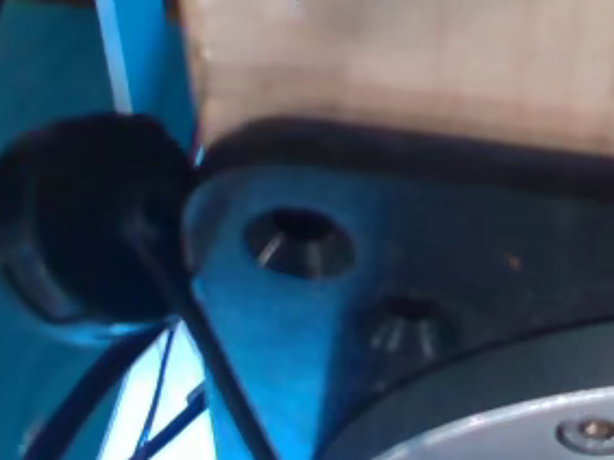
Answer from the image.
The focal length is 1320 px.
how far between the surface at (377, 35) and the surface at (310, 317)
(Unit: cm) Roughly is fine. 4 centimeters
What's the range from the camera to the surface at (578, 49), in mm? 119 millimeters
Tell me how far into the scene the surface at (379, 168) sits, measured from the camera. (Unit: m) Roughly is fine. 0.13 meters
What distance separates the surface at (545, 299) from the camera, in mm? 138 millimeters
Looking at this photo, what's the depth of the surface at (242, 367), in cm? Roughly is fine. 16 centimeters
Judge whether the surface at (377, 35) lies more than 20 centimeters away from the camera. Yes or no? no
